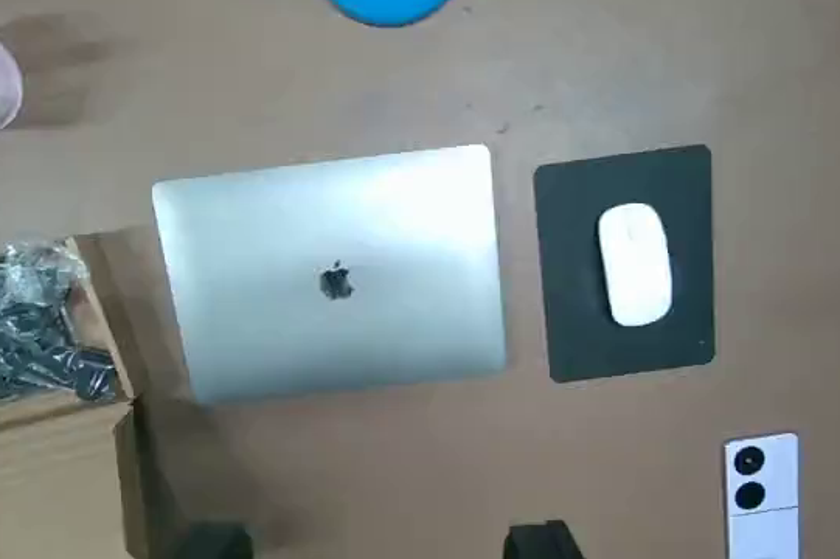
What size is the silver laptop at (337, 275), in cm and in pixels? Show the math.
True span: about 30.5 cm
Opposite edges: (173, 294), (497, 258)
Span in the image = sqrt((497 - 173)^2 + (294 - 258)^2) = 326 px
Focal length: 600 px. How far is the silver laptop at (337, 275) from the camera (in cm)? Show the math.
Depth = focal length * true span / span in the image = 600 * 30.5 / 326 = 56.1 cm
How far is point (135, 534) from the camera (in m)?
0.523
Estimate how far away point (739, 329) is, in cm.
58.1
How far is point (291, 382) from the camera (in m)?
0.583
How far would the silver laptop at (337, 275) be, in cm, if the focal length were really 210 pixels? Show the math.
Depth = focal length * true span / span in the image = 210 * 30.5 / 326 = 19.6 cm
